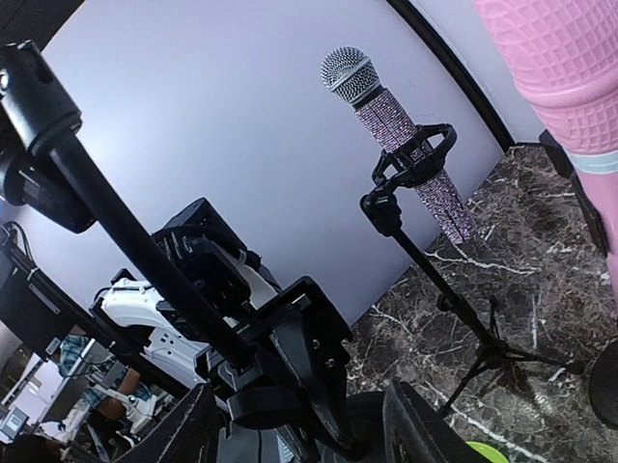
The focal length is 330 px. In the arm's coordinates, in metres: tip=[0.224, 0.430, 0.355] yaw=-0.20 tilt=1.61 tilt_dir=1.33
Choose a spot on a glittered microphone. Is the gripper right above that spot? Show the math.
Glittered microphone: at (349, 72)
Where the gripper would land: below the picture
Error right in the picture ~ 0.108 m
Error up in the picture ~ 0.234 m
Picture right, in the arm's axes = (cos(yaw), sin(yaw)) = (cos(-0.20), sin(-0.20)) = (0.980, -0.199)
Picture up, in the arm's axes = (-sin(yaw), cos(yaw)) = (0.199, 0.980)
Move = error right * picture right + error up * picture up = 0.108 * (0.980, -0.199) + 0.234 * (0.199, 0.980) = (0.152, 0.208) m
Target = tip + move = (0.224, 0.430) + (0.152, 0.208) = (0.376, 0.638) m
Length of the move = sqrt(0.152**2 + 0.208**2) = 0.258 m
Lined up (within 0.02 m)? 0.258 >= 0.02, so no
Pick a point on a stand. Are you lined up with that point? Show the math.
Stand: at (379, 204)
Where the gripper would land: below the picture
Error right in the picture ~ 0.049 m
Error up in the picture ~ 0.190 m
Picture right, in the arm's axes = (cos(yaw), sin(yaw)) = (cos(-0.20), sin(-0.20)) = (0.980, -0.199)
Picture up, in the arm's axes = (-sin(yaw), cos(yaw)) = (0.199, 0.980)
Move = error right * picture right + error up * picture up = 0.049 * (0.980, -0.199) + 0.190 * (0.199, 0.980) = (0.086, 0.176) m
Target = tip + move = (0.224, 0.430) + (0.086, 0.176) = (0.310, 0.606) m
Length of the move = sqrt(0.086**2 + 0.176**2) = 0.196 m
Lined up (within 0.02 m)? 0.196 >= 0.02, so no
